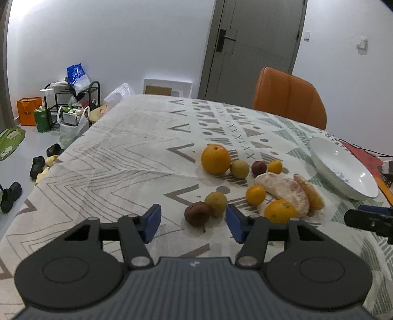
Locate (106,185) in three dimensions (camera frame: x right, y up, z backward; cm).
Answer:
(-10.5, -2.5, -19.8)

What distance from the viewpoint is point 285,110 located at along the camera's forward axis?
0.80 meters

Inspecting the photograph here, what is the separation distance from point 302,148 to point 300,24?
1.77 metres

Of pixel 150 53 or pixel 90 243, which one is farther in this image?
pixel 150 53

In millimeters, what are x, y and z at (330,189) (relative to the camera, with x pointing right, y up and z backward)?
(249, -47, -265)

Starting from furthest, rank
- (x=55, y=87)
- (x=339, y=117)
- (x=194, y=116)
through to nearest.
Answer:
(x=55, y=87) → (x=339, y=117) → (x=194, y=116)

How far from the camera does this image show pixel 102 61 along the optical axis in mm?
1401

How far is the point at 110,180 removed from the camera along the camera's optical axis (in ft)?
0.68

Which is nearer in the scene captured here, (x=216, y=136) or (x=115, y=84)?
(x=216, y=136)

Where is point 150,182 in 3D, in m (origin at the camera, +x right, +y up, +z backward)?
(-0.053, -0.022, -0.215)

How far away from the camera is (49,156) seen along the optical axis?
48.70 inches

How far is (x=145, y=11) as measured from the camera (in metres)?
1.16

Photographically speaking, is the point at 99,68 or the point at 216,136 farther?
the point at 99,68

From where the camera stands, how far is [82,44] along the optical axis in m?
1.26

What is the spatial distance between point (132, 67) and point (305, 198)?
1746 mm

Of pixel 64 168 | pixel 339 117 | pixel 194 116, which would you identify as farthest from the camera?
pixel 339 117

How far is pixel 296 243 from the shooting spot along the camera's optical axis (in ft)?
0.21

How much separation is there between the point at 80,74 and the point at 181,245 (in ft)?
6.14

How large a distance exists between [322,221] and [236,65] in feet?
5.43

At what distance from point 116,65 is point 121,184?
66.99 inches

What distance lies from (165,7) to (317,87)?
4.822ft

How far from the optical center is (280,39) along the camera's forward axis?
4.329 feet

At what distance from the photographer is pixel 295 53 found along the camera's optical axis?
1.38m
